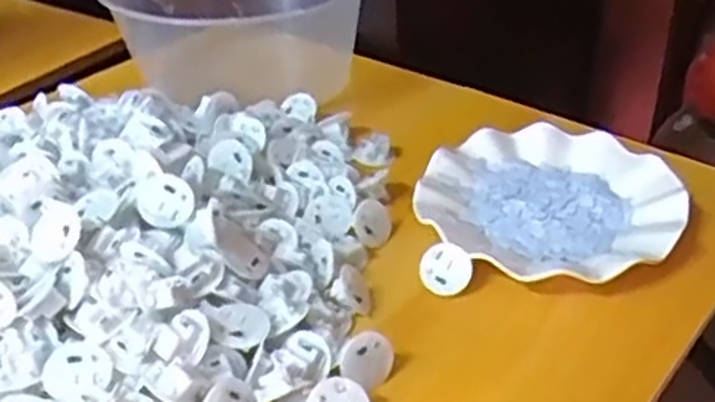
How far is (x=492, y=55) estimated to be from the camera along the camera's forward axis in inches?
56.47

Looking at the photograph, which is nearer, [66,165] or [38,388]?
[38,388]

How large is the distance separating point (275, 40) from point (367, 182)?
289 mm

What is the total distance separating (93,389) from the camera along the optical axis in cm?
44.5

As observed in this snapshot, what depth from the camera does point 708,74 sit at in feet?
3.73

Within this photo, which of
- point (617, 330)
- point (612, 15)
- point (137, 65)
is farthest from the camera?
point (612, 15)

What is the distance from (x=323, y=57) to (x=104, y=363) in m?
0.47

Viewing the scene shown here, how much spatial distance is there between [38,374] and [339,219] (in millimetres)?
218

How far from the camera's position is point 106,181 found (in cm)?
60.9

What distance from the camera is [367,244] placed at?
57.9 centimetres

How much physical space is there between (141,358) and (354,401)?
0.11 m

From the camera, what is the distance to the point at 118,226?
0.54 metres

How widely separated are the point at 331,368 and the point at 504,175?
0.23 m

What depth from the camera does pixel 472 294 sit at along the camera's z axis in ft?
1.77

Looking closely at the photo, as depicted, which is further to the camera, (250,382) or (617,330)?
(617,330)

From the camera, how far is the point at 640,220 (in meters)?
0.58

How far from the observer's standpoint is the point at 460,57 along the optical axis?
150.2 centimetres

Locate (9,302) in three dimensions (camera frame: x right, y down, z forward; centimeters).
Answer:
(-18.7, 5.6, 47.8)

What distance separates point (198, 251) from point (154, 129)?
183mm

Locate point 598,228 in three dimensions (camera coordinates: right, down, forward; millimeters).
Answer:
(170, 19, 584)

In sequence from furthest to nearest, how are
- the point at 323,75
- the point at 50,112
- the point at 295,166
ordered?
the point at 323,75
the point at 50,112
the point at 295,166

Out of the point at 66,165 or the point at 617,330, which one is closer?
the point at 617,330

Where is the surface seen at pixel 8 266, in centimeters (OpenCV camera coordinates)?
(-20.4, 4.0, 52.3)
